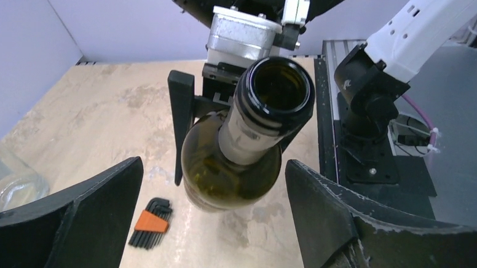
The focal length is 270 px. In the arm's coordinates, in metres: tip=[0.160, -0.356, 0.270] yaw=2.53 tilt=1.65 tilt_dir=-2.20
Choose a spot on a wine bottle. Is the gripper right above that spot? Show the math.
Wine bottle: at (231, 149)
Where the gripper would land: (225, 198)
Gap right in the picture ≈ 0.012 m
Gap up in the picture ≈ 0.000 m
Picture right, in the arm's axes = (cos(yaw), sin(yaw)) = (cos(2.53), sin(2.53)) = (-0.819, 0.574)
Picture up, in the arm's axes = (-sin(yaw), cos(yaw)) = (-0.574, -0.819)
Move = gap right * picture right + gap up * picture up = 0.012 * (-0.819, 0.574) + 0.000 * (-0.574, -0.819) = (-0.010, 0.007) m
Target = tip + move = (0.160, -0.356) + (-0.010, 0.007) = (0.150, -0.349) m
Distance to move = sqrt((-0.010)^2 + 0.007^2) = 0.012 m
Lined up (within 0.02 m)? 0.012 < 0.02, so yes
